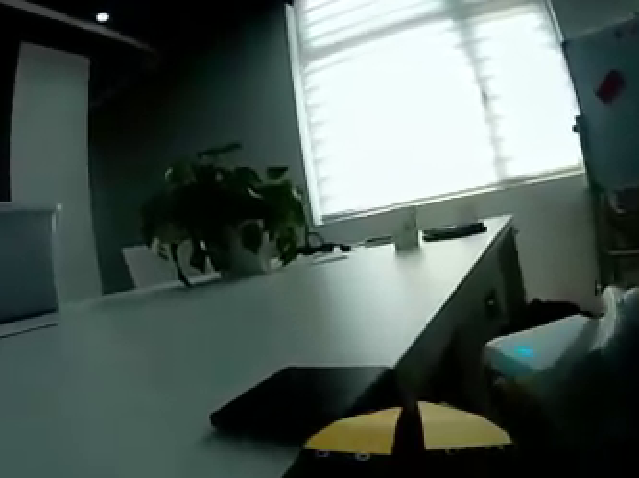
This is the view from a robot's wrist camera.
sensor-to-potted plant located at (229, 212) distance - 0.94 m
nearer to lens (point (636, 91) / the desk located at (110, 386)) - the desk located at (110, 386)
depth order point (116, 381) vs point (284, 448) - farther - point (116, 381)
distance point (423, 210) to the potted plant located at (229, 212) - 1.53 m
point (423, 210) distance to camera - 2.24 m
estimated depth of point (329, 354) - 0.20 m
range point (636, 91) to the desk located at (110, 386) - 1.49 m
